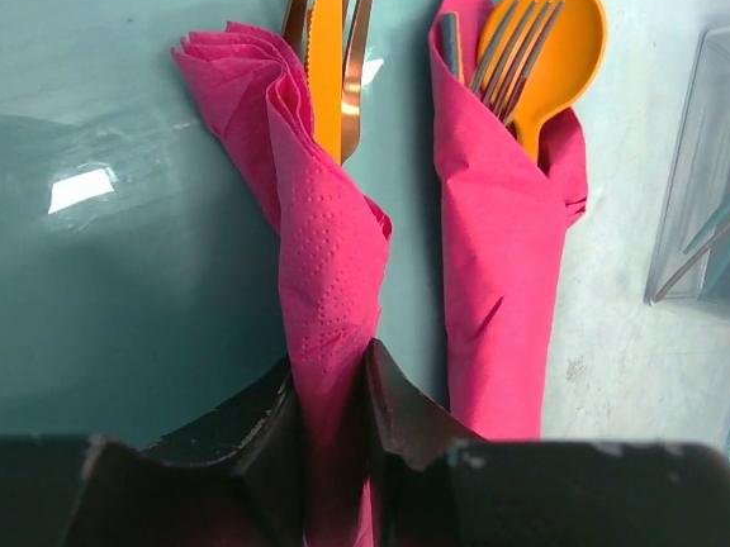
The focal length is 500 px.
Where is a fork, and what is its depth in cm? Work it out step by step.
Position in the image: (507, 79)
Edge pixels: (490, 42), (535, 63)
Span in pixels = sqrt((535 - 490)**2 + (63 - 42)**2) = 50 px
Physical span ~ 1.6 cm
Distance = focal length * physical span / span in pixels = 500 * 1.6 / 50 = 16.0 cm
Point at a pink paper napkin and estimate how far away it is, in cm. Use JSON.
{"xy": [507, 209], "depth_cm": 15.6}
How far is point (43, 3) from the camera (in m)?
0.10
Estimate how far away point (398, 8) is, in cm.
15.1
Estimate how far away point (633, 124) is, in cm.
24.5
